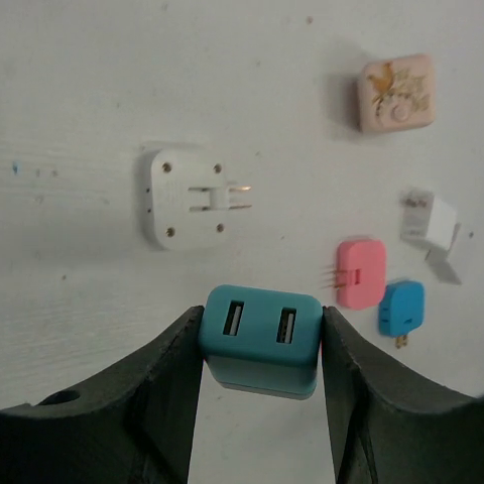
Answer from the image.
Edge to edge, the light blue socket block @ <250, 362> spans 3.8cm.
In terms of distance to the camera, between the light blue socket block @ <250, 362> and the white plug @ <449, 264> the larger belongs to the white plug.
Going straight from the white adapter @ <190, 191> to the light blue socket block @ <250, 362> covers 15.4cm.
